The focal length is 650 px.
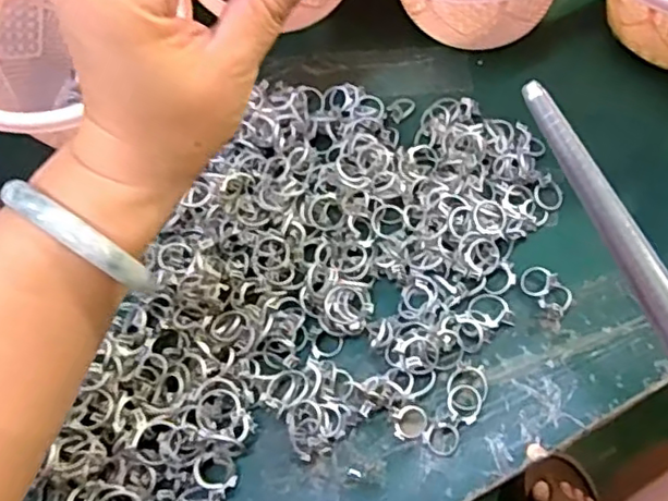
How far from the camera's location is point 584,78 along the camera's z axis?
442 millimetres

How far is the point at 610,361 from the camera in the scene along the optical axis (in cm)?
35.6

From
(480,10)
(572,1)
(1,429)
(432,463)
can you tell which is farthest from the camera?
(572,1)

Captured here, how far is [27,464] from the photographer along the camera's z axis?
291 mm

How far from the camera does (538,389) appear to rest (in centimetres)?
35.8

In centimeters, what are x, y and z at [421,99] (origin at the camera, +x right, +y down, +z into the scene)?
(6.4, -10.9, 46.1)

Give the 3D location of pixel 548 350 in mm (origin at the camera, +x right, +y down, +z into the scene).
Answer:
(125, 58, 367)

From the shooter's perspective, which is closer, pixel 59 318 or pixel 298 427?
pixel 59 318

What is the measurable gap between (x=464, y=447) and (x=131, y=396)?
189mm

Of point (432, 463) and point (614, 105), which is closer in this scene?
point (432, 463)

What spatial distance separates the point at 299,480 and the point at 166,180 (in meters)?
0.187

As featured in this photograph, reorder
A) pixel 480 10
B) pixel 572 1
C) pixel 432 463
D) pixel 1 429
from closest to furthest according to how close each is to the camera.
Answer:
pixel 1 429 → pixel 432 463 → pixel 480 10 → pixel 572 1

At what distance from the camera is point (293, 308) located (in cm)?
40.1

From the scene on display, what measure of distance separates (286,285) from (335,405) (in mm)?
80

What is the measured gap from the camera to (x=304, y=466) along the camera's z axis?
371mm

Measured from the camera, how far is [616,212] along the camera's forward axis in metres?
0.272

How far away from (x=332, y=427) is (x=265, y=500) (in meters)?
0.050

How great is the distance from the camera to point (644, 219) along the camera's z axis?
1.224ft

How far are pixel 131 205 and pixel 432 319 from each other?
183 mm

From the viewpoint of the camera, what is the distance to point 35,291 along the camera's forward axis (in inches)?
10.48

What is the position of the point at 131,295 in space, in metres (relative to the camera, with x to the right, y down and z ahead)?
(-0.119, 0.026, 0.428)

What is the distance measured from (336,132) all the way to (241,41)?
0.649ft

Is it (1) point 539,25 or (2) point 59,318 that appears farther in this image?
(1) point 539,25
